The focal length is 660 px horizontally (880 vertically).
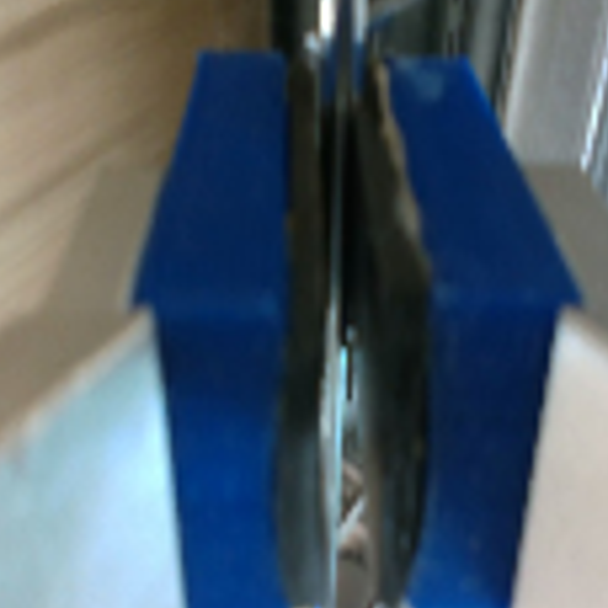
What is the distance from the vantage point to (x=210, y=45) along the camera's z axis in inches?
7.71

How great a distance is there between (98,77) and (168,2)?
0.090 ft

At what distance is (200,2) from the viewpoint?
0.19m

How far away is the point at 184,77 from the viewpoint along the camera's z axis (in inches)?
7.44

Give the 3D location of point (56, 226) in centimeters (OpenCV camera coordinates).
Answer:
(-6.0, -1.4, 16.0)

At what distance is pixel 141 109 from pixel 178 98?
0.047 ft

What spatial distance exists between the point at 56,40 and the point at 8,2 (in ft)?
0.04

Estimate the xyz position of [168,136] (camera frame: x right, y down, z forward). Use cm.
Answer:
(-3.8, -3.6, 18.8)

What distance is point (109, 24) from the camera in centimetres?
16.5

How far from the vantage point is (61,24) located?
0.506ft

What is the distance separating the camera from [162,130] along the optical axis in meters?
0.19

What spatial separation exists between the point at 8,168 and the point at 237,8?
8.3 cm

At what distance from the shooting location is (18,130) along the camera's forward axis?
0.15m

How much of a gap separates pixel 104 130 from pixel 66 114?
0.01 meters

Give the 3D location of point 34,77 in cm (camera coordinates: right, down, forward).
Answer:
(-6.1, -3.8, 15.1)

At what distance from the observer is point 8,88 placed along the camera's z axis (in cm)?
14.6

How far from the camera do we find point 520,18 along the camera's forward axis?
0.933 ft
